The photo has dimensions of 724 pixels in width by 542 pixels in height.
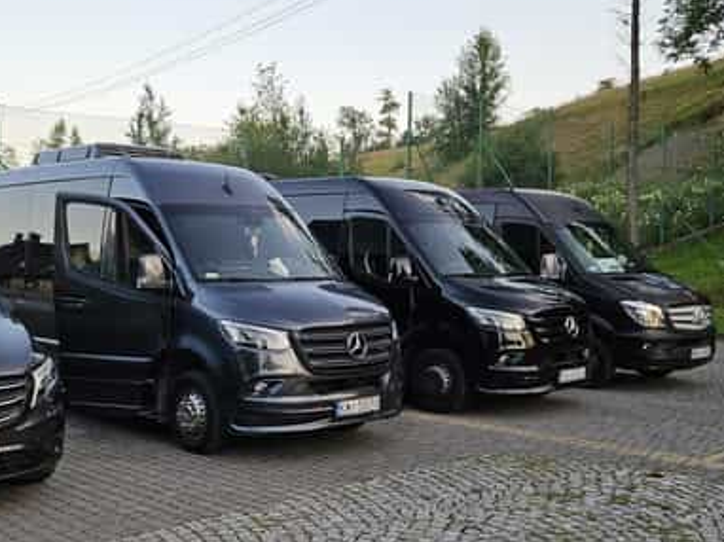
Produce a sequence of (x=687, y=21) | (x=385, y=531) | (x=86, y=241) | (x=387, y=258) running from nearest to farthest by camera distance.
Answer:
(x=385, y=531) < (x=86, y=241) < (x=387, y=258) < (x=687, y=21)

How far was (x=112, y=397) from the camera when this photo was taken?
8.58 meters

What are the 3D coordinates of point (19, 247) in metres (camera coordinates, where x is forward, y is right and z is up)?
(9.90, -3.72, 0.26)

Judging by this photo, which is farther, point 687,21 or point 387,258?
point 687,21

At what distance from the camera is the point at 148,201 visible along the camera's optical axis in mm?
8519

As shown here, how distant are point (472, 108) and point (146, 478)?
25.0m

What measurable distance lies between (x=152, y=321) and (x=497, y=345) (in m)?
3.66

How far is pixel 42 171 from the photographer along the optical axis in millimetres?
9837

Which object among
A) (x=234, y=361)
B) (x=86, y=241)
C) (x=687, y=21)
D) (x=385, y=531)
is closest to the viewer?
(x=385, y=531)

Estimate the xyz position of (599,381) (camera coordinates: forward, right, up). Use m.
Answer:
(12.27, 3.05, -1.44)

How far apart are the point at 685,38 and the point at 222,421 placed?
24590mm

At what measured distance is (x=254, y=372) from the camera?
7.45 m

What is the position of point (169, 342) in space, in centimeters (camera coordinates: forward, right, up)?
(804, -169, -62)

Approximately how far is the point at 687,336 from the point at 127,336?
285 inches

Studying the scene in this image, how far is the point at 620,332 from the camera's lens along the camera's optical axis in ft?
39.5

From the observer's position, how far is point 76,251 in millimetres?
9114

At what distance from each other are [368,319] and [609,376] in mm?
5332

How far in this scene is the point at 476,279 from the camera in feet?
34.4

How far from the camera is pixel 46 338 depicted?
370 inches

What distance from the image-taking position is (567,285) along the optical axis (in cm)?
1249

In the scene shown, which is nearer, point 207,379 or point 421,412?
point 207,379

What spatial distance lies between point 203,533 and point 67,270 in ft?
14.6

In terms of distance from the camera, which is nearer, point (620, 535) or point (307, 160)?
point (620, 535)
